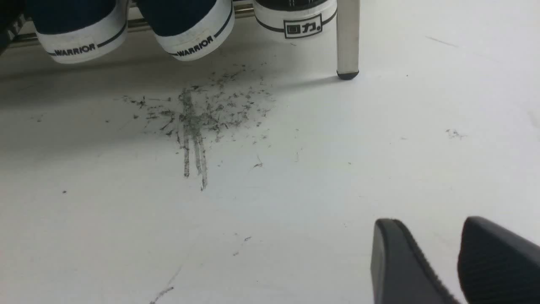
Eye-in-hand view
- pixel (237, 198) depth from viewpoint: 29.0 cm
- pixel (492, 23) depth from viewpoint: 43.7 cm
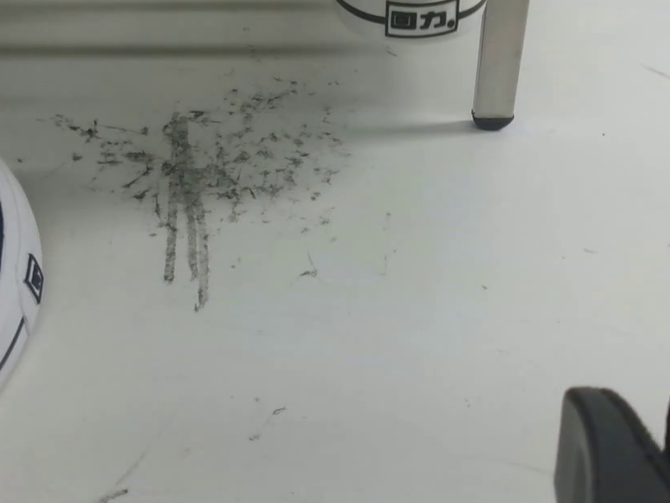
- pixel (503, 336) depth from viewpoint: 28.3 cm
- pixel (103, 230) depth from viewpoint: 33.7 cm
